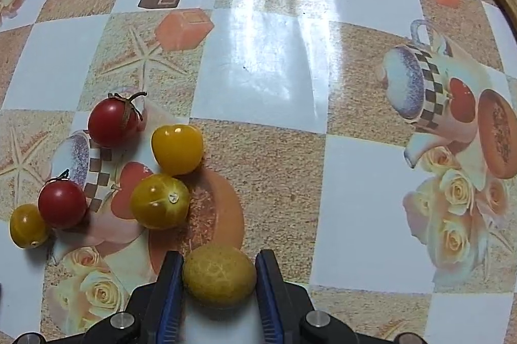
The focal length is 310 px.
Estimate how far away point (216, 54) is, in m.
0.15
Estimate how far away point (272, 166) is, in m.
0.13
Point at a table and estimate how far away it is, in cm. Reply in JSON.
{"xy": [277, 64], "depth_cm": 14.2}
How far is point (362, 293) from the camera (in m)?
0.12
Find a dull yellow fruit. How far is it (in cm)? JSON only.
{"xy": [219, 275], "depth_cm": 10.7}
